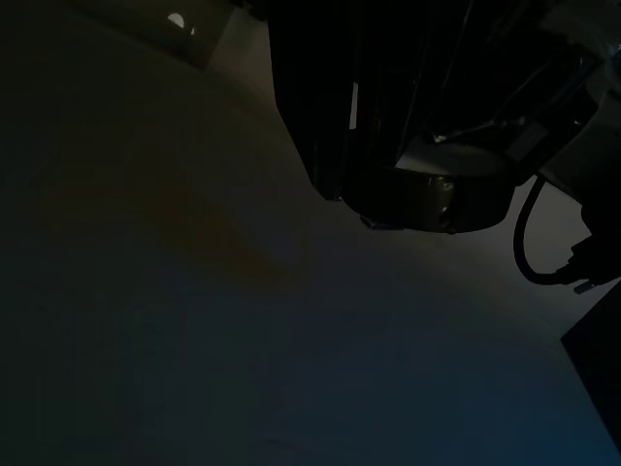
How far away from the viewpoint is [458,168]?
3.87 inches
